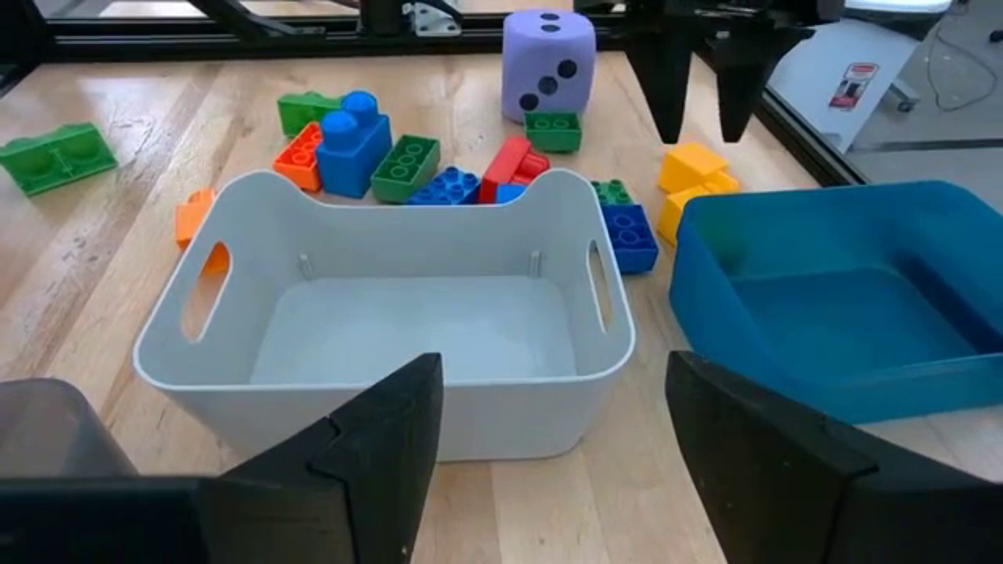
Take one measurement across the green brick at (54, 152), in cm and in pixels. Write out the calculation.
True span ~ 3.7 cm
Edges: (48, 133), (65, 183)
Span in pixels = sqrt((65 - 48)**2 + (183 - 133)**2) = 53 px
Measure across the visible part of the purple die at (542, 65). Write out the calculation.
True span ~ 7.7 cm
Edges: (503, 65), (593, 65)
Span in pixels = 593 - 503 = 90 px
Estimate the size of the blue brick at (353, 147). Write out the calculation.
True span ~ 7.9 cm
Edges: (347, 194), (361, 90)
Span in pixels = sqrt((361 - 347)**2 + (194 - 90)**2) = 105 px
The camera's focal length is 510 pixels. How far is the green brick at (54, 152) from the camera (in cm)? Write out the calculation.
Depth = focal length * true span / span in pixels = 510 * 3.7 / 53 = 35.6 cm
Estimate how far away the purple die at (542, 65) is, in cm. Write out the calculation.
Depth = focal length * true span / span in pixels = 510 * 7.7 / 90 = 43.6 cm
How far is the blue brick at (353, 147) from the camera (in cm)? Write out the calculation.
Depth = focal length * true span / span in pixels = 510 * 7.9 / 105 = 38.4 cm
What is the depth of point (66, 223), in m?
0.358
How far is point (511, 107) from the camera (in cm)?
46.2
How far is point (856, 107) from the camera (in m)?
1.804
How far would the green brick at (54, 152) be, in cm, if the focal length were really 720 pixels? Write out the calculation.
Depth = focal length * true span / span in pixels = 720 * 3.7 / 53 = 50.3 cm
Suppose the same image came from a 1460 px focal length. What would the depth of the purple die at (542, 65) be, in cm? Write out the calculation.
Depth = focal length * true span / span in pixels = 1460 * 7.7 / 90 = 124.9 cm
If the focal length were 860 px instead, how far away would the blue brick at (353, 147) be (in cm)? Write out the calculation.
Depth = focal length * true span / span in pixels = 860 * 7.9 / 105 = 64.7 cm
